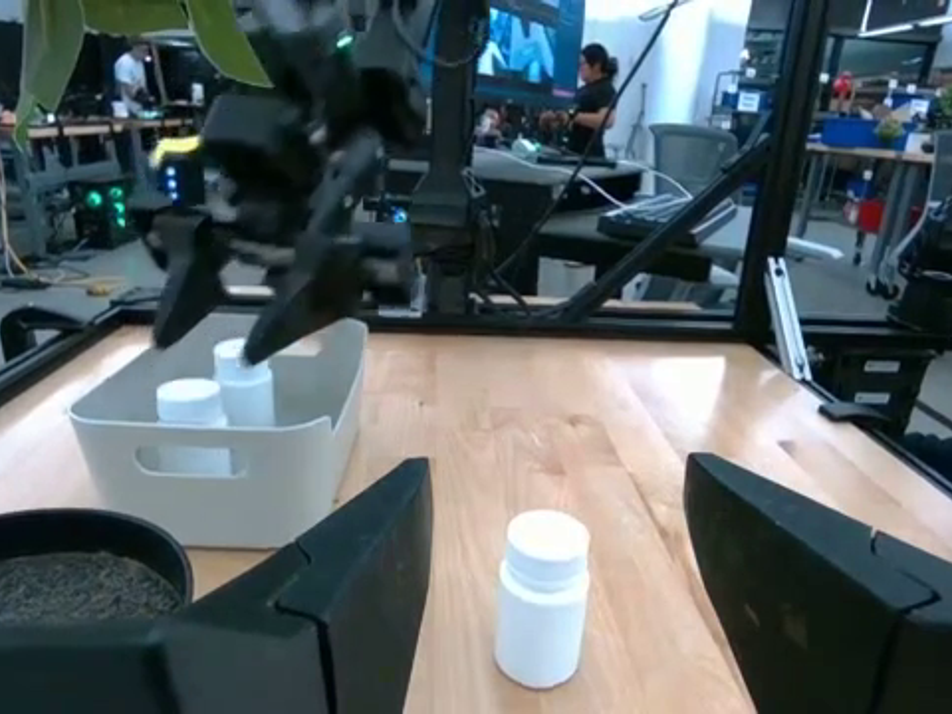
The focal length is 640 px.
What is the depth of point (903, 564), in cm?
6.6
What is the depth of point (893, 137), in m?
3.986
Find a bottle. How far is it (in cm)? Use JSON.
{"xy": [544, 578], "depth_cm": 27.6}
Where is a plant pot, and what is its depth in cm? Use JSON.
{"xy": [64, 542], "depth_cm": 25.0}
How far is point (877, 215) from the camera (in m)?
4.219
